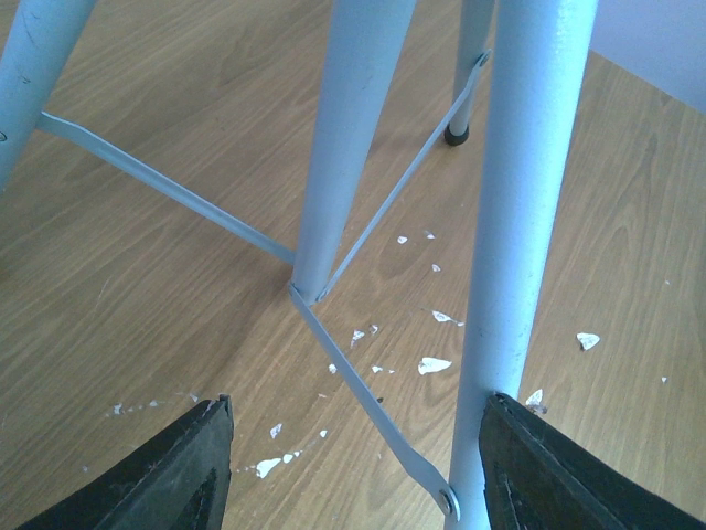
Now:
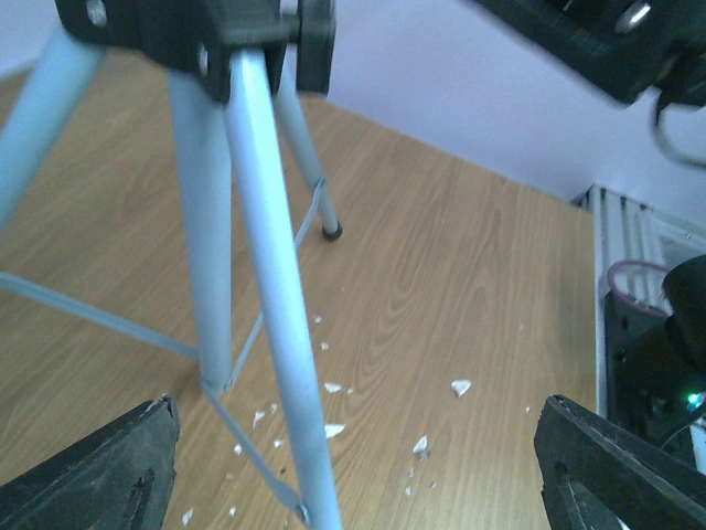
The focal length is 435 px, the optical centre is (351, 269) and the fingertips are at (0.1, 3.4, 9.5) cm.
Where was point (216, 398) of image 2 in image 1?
[310, 309]
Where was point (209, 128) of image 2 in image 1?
out of view
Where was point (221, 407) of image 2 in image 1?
[315, 321]
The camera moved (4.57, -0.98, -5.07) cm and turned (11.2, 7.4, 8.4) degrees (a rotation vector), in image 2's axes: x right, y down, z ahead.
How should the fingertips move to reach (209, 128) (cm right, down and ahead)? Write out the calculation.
Same point in image 1: out of view, so can't triangulate
Estimated depth ≈ 14.0 cm
Right of the camera = (x - centre x) × depth / focal length = (209 - 351) × 14.0 / 435 = -4.6 cm
Down from the camera = (y - centre y) × depth / focal length = (128 - 269) × 14.0 / 435 = -4.5 cm
From the fingertips = (right, down, depth) - fingertips = (-4.6, -4.5, 14.0) - (0.1, 3.4, 9.5) = (-4.7, -7.9, 4.5) cm
Would the fingertips close on that exact spot? no
